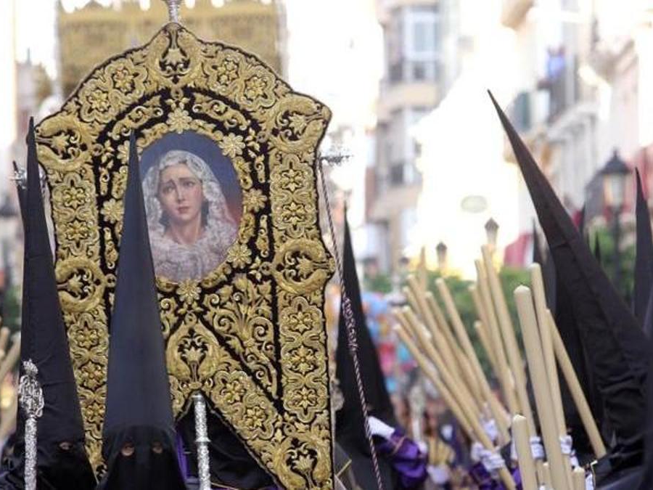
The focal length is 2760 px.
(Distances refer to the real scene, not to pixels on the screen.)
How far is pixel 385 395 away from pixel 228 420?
3.83 metres

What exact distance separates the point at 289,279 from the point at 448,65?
59.7 metres

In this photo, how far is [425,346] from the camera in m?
15.1

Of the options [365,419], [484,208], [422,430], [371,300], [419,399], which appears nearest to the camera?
[365,419]

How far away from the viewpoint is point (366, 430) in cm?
1402

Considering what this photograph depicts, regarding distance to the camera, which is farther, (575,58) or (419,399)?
(575,58)

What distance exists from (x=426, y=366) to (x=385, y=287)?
38.4 m

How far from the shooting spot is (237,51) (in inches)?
500

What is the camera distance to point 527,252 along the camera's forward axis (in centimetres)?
5145

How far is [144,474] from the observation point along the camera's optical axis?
10.4 metres

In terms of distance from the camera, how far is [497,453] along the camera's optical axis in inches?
584

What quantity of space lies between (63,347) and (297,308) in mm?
1667

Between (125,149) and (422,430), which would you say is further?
(422,430)

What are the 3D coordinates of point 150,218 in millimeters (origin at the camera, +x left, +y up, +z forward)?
(813, 124, 12735)

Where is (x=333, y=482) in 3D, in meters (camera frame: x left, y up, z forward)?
(-0.03, -1.10, 12.76)

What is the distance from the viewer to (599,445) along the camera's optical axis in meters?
13.0

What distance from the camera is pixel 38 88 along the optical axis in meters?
21.3

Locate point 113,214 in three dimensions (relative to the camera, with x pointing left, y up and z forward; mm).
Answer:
(981, 140, 12686)

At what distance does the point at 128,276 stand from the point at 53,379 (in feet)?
2.36

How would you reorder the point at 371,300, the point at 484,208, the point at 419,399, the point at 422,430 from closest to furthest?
the point at 422,430 → the point at 419,399 → the point at 371,300 → the point at 484,208

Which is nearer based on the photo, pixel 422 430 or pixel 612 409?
pixel 612 409

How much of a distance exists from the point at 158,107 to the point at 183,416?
1.43m

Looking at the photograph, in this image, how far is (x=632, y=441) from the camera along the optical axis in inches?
434
